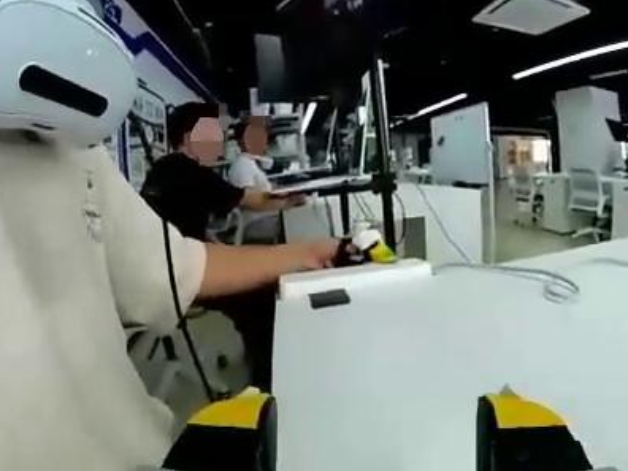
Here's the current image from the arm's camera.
farthest of the point at (x=187, y=375) and the point at (x=516, y=225)	the point at (x=516, y=225)
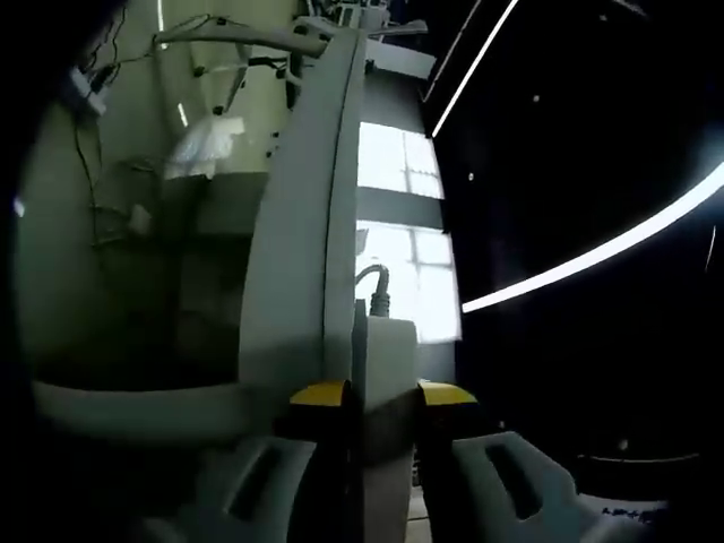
farthest of the point at (x=333, y=344) and the point at (x=463, y=333)	the point at (x=463, y=333)
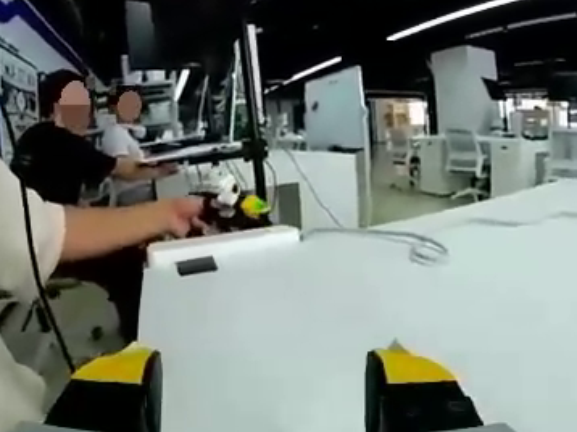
farthest of the point at (x=416, y=84) and the point at (x=237, y=260)	the point at (x=416, y=84)
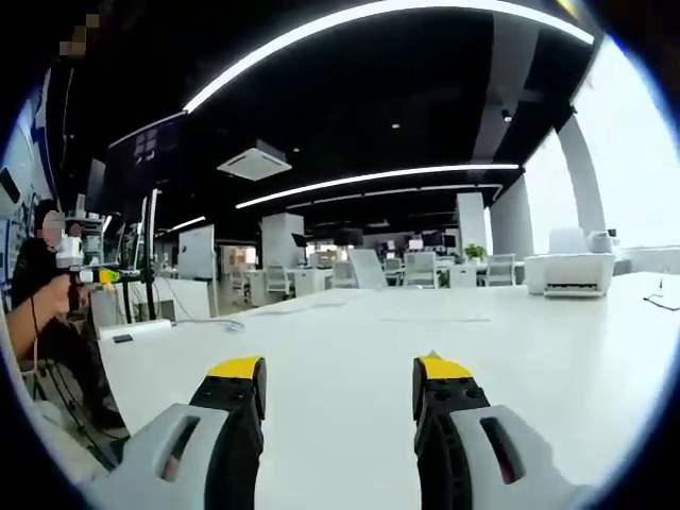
farthest of the point at (x=461, y=385) and the point at (x=495, y=305)	the point at (x=495, y=305)
